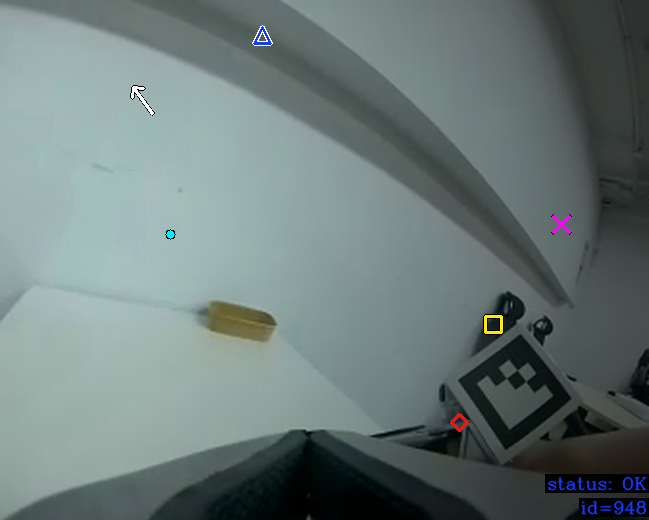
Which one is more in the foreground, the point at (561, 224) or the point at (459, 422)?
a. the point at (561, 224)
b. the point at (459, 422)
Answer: b
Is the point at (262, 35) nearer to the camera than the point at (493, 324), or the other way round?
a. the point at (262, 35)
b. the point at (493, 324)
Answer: a
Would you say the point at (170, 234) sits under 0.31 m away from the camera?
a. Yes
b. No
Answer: b
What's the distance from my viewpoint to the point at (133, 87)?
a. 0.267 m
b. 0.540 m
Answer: b
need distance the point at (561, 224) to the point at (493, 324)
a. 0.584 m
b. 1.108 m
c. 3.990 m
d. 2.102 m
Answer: b
